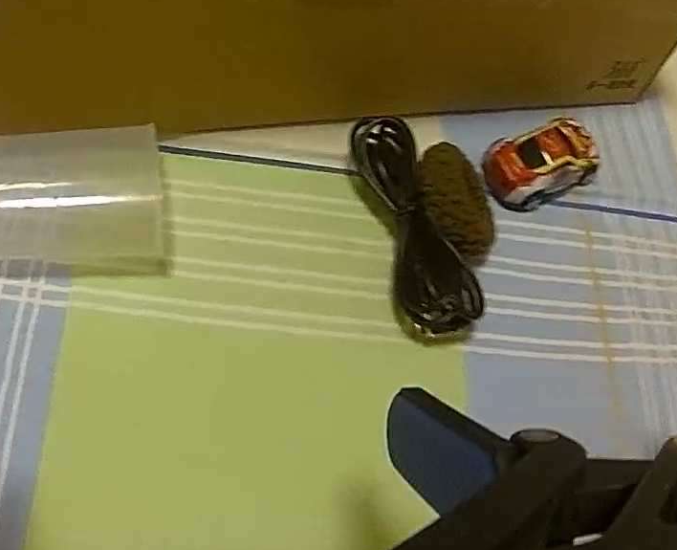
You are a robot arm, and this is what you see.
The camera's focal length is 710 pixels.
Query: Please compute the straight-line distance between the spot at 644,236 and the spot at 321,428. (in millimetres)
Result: Roughly 187 millimetres
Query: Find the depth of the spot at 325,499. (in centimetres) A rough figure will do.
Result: Roughly 23 centimetres
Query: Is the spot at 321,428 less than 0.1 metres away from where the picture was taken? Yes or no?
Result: No
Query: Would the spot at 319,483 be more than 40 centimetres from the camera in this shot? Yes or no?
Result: No
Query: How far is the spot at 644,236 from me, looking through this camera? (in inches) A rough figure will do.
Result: Roughly 13 inches
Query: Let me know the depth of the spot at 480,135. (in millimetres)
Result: Roughly 322 millimetres
